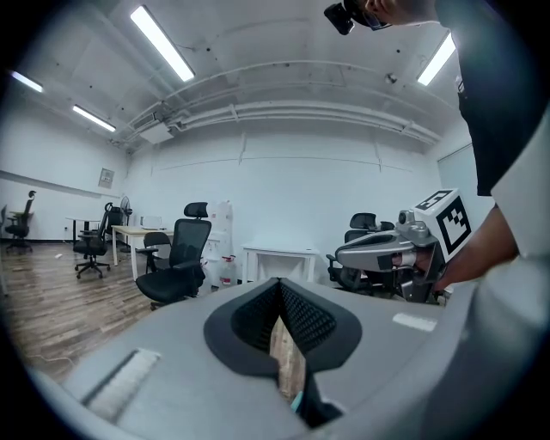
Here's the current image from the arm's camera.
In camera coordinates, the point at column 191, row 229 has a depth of 123.3 cm.
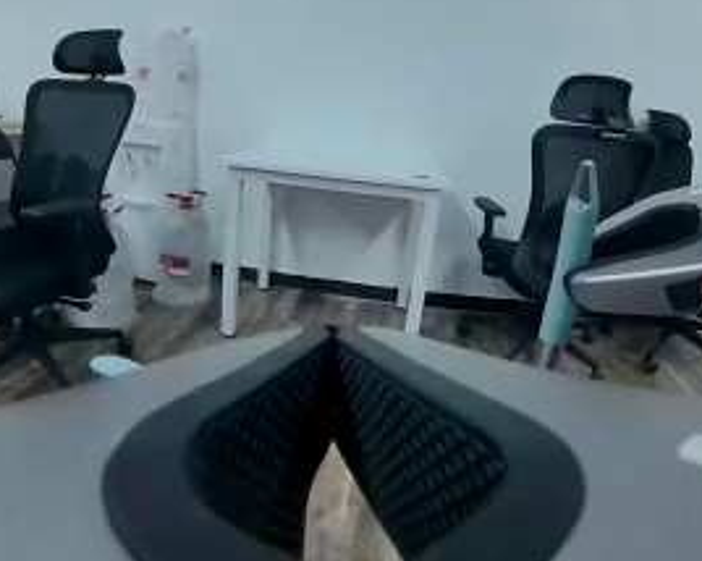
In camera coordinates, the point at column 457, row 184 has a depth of 192.5 cm.
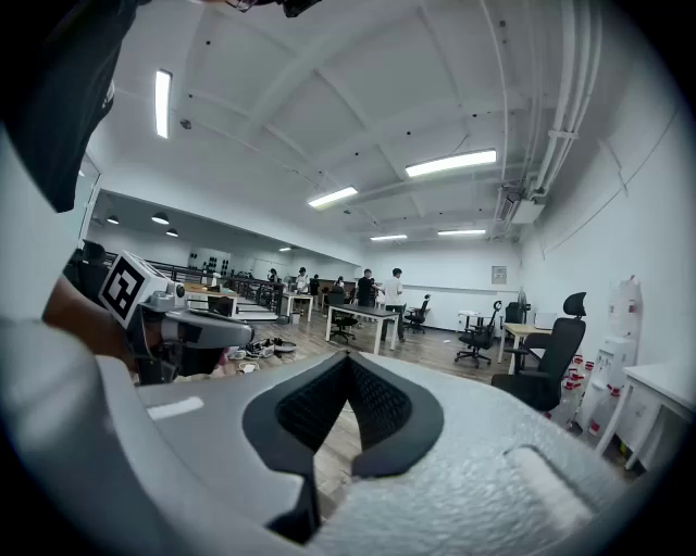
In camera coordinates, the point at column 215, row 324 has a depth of 15.0 cm.
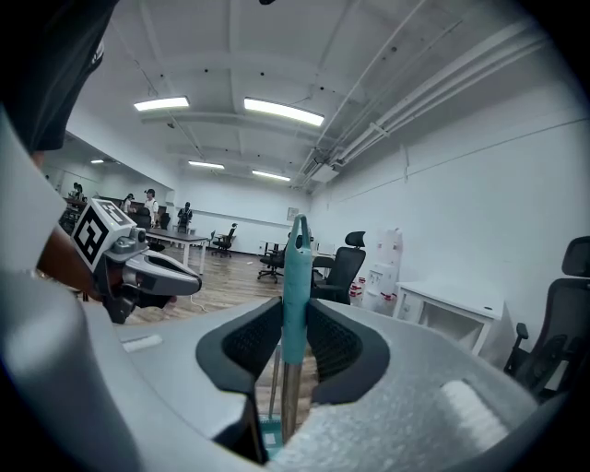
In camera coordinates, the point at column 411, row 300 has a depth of 130.2 cm.
